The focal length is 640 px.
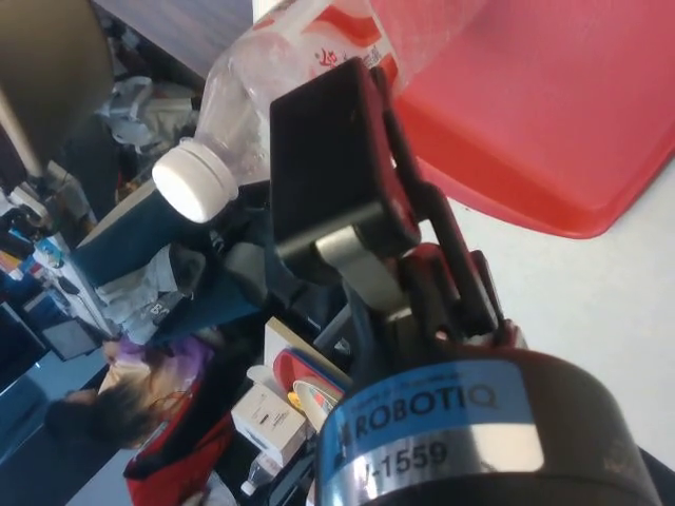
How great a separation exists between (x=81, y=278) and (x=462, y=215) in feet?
7.208

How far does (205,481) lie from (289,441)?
144.2 cm

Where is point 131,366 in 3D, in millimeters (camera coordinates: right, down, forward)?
(-882, 436, 2743)

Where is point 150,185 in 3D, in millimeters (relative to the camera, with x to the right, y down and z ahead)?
(-639, -268, 2183)

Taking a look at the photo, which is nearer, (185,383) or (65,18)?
(65,18)

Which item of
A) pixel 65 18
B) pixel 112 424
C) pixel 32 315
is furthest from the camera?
pixel 32 315

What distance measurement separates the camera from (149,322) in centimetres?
204.4

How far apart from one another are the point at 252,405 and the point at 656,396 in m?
1.045

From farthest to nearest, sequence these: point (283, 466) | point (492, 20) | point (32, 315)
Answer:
point (32, 315) > point (283, 466) > point (492, 20)

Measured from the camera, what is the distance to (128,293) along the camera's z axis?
200.3 centimetres

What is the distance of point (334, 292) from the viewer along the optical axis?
1.662m

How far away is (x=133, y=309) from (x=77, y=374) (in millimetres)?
4446

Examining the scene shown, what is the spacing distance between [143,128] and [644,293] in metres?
2.088

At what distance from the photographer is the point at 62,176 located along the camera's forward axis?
2213mm

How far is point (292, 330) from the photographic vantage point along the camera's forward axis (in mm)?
1320

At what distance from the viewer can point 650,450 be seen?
0.609 meters

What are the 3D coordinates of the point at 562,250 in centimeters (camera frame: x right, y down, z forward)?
(17.1, -1.0, 49.4)

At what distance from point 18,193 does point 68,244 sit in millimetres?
253

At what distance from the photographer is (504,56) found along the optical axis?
0.404 meters

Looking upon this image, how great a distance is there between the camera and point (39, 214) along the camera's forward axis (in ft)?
6.748

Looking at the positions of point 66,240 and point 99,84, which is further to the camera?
point 66,240

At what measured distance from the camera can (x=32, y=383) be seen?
6.208 meters

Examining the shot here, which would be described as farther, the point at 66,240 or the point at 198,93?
the point at 198,93
